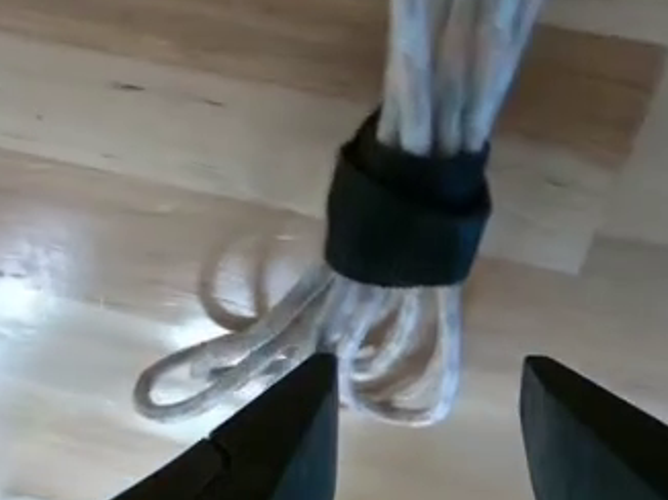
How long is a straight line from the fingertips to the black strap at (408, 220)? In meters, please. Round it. 0.03 m.
